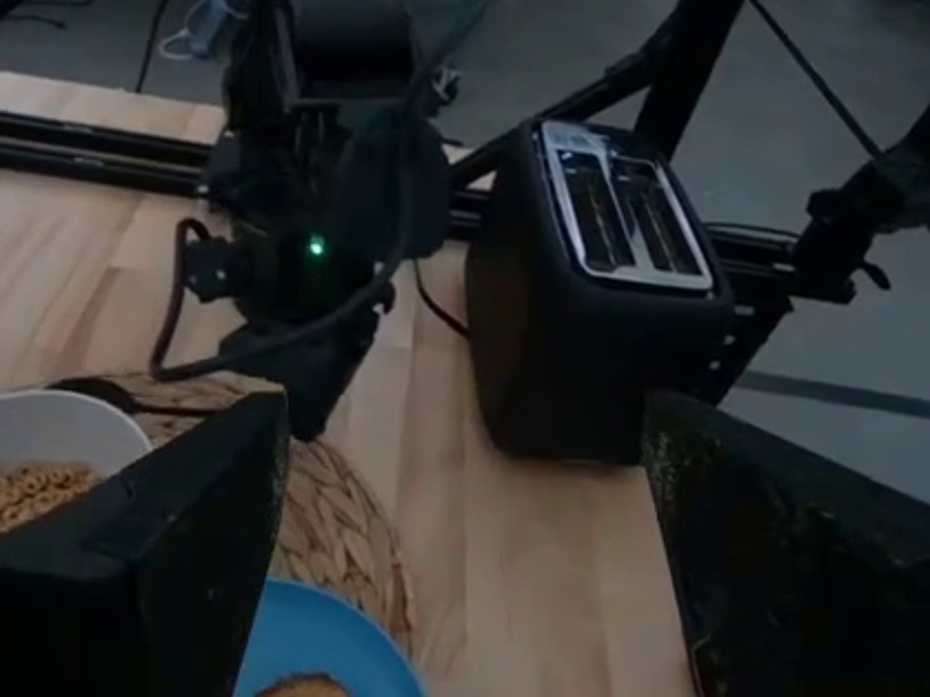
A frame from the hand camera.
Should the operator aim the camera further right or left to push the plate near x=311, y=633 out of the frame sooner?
right

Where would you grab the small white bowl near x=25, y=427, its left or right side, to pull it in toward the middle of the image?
right

